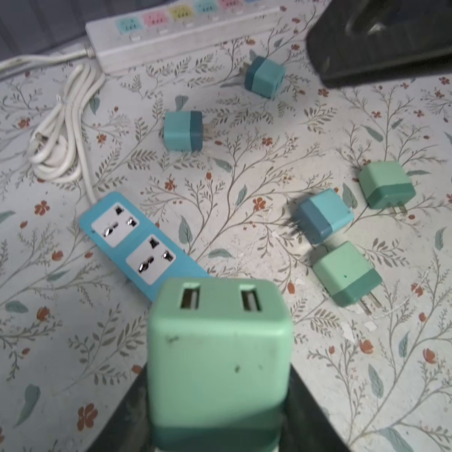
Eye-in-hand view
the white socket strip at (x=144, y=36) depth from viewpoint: 14.5 inches
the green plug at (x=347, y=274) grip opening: 1.8 inches
